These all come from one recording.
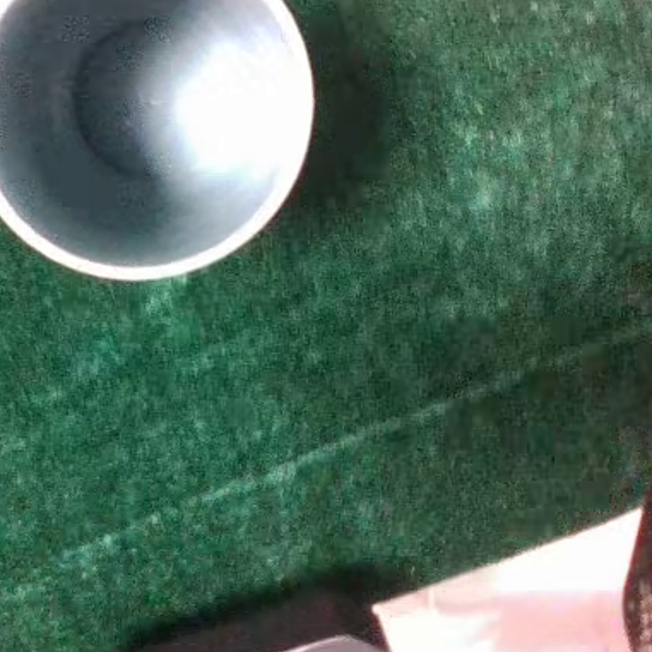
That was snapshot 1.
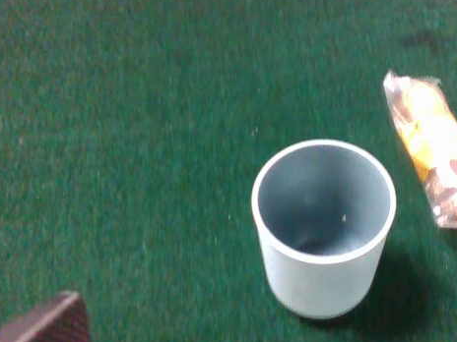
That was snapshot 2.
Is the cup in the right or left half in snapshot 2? right
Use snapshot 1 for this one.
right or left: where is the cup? left
